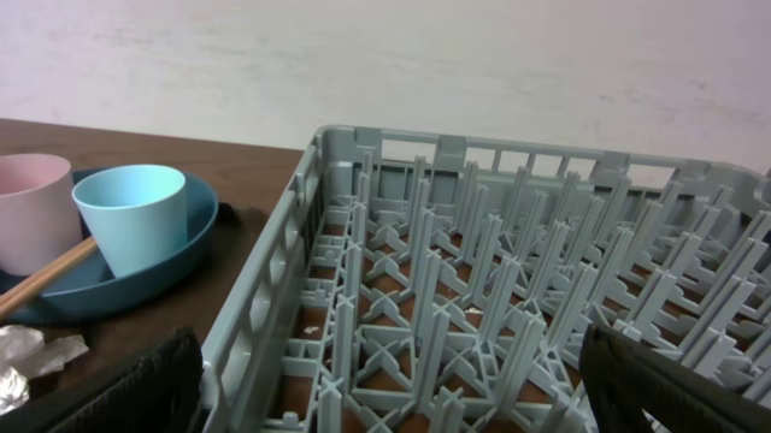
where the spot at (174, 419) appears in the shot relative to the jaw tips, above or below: below
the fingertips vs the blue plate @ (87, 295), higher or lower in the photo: lower
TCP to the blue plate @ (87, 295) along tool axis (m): 0.142
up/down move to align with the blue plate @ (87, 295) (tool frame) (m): down by 0.087
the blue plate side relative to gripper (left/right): left
